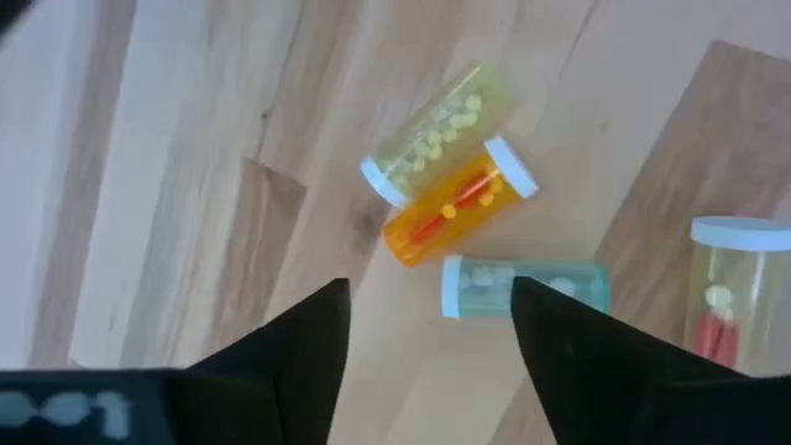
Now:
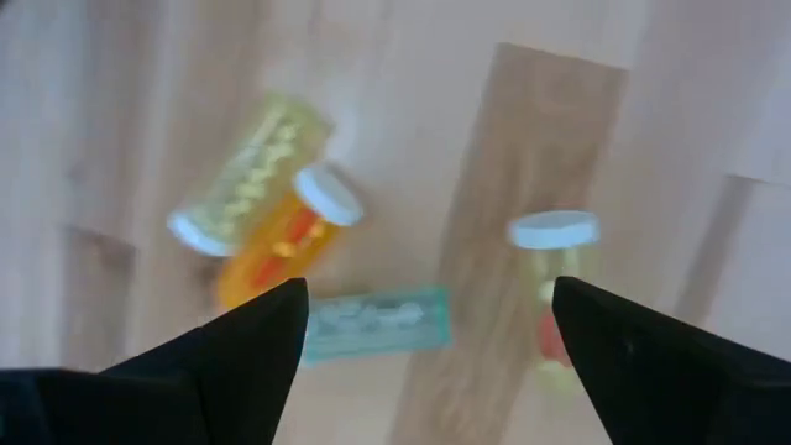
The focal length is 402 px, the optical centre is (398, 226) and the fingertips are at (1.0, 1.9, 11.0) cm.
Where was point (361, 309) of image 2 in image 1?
[514, 275]
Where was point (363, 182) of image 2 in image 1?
[536, 161]
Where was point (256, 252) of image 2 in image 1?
[420, 210]
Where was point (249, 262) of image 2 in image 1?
[412, 218]
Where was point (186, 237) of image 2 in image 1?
[370, 184]
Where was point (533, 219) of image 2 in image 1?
[717, 219]
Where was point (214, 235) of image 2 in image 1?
[391, 186]
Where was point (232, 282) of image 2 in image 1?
[395, 235]
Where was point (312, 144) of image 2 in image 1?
[495, 116]
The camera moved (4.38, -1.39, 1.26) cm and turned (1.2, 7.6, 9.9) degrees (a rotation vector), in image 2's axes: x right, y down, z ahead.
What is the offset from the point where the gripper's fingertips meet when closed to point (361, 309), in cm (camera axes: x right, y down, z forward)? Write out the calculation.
Match in image 1: (514, 275)
Lens distortion: small
Without the rotation = (514, 275) rotated by (-1.2, -7.6, -9.9) degrees = (466, 266)
Shift in x = 466 - 361 = 105 px
Pixels from centre = 466 - 398 = 68 px
Depth = (focal length * move right - pixels from centre * move ahead) / shift = (402 * 4.38 - 68 * 1.26) / 105 = (1760.76 - 85.68) / 105 = 1675.08 / 105 = 16.0 cm
Right of the camera = (x - centre x) * depth / focal length = (361 - 398) * 16.0 / 402 = -1.5 cm
Down from the camera = (y - centre y) * depth / focal length = (309 - 226) * 16.0 / 402 = 3.3 cm
From the fingertips = (right, down, depth) - fingertips = (-1.5, 3.3, 16.0) - (1.0, 1.9, 11.0) = (-2.5, 1.4, 5.0) cm
Would closing now pinch that exact spot? no
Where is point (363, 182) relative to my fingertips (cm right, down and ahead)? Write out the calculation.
Match in image 1: (536, 161)
Lens distortion: small
Without the rotation = (536, 161) rotated by (-1.2, -7.6, -9.9) degrees = (467, 154)
Shift in x = 467 - 363 = 104 px
Pixels from centre = 467 - 398 = 69 px
Depth = (focal length * move right - pixels from centre * move ahead) / shift = (402 * 4.38 - 69 * 1.26) / 104 = (1760.76 - 86.94) / 104 = 1673.82 / 104 = 16.1 cm
Right of the camera = (x - centre x) * depth / focal length = (363 - 398) * 16.1 / 402 = -1.4 cm
Down from the camera = (y - centre y) * depth / focal length = (182 - 226) * 16.1 / 402 = -1.8 cm
From the fingertips = (right, down, depth) - fingertips = (-1.4, -1.8, 16.1) - (1.0, 1.9, 11.0) = (-2.4, -3.7, 5.1) cm
Would closing now pinch that exact spot? no
